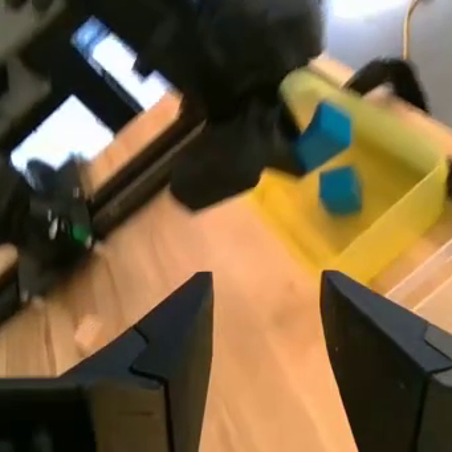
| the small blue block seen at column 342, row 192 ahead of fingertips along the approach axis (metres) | 0.244 |
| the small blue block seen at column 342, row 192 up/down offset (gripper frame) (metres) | down: 0.053 |
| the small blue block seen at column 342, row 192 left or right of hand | right |
